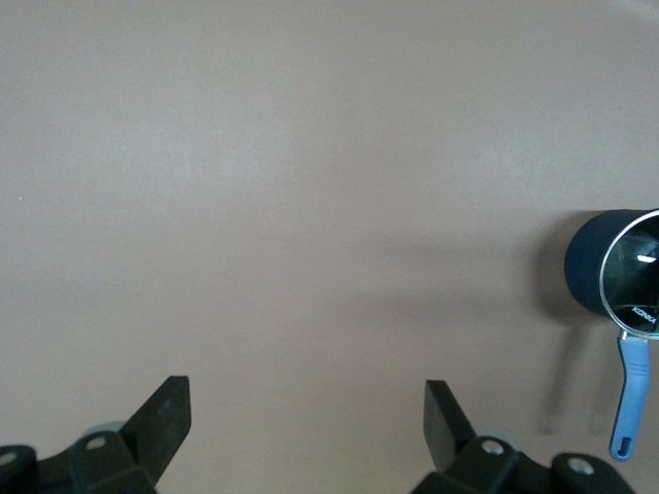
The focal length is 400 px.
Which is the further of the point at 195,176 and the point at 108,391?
the point at 108,391

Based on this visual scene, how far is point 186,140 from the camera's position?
552mm

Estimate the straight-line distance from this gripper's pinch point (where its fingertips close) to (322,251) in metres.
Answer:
0.420

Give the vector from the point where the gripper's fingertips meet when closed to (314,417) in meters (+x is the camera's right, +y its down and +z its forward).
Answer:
(-0.018, 0.194, 0.449)

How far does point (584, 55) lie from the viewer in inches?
21.84

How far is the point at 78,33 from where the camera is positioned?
20.89 inches

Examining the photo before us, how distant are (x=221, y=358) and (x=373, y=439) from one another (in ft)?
0.877

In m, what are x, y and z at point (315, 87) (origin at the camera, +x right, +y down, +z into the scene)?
(-0.024, -0.226, 0.549)

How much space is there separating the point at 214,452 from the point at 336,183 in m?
0.452

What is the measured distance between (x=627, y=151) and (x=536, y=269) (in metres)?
0.212

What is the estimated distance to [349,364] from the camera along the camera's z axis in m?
0.604

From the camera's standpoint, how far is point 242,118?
21.69 inches

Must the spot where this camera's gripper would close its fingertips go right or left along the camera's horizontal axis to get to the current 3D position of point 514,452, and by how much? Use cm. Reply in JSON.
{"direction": "right", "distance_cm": 5.7}

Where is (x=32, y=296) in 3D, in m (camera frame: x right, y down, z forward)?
(-0.436, 0.066, 0.575)

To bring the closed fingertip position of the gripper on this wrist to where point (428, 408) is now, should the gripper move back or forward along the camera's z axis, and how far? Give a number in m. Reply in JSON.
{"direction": "back", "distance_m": 0.021}

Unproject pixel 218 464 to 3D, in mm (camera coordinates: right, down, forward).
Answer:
(-178, 333, 619)

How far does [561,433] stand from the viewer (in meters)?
0.632

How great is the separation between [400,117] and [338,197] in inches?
5.52

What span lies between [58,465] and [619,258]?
68.5cm

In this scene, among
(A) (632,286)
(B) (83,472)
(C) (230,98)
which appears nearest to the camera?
(B) (83,472)

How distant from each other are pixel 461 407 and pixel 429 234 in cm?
27.8

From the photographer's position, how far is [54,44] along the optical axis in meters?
0.531

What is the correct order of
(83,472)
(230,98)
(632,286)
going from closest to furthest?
(83,472)
(230,98)
(632,286)

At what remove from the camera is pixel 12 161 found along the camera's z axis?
0.549 metres

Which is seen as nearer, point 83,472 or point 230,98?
point 83,472

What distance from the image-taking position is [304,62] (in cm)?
54.4
